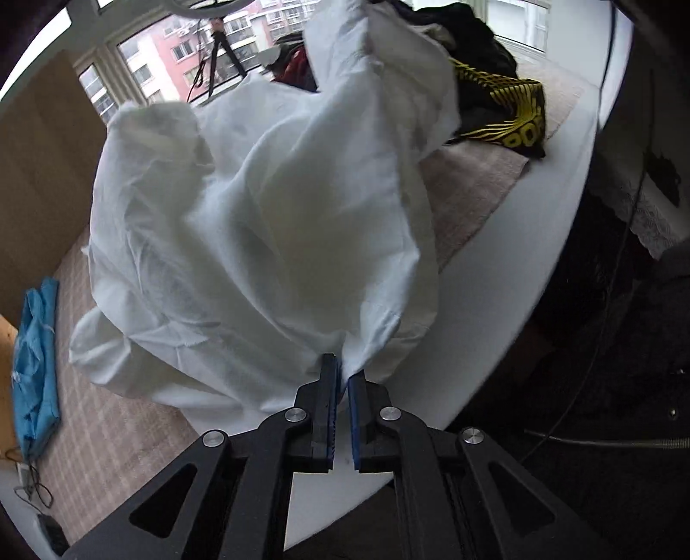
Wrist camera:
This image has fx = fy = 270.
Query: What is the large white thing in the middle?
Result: It is a piece of white cloth, possibly a garment.
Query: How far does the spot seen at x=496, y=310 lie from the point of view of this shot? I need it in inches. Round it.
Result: Approximately 7 inches.
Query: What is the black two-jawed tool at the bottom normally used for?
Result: It is used for gripping and holding objects.
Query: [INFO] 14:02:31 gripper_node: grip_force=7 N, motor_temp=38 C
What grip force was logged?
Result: 7 N
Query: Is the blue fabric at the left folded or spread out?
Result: Folded
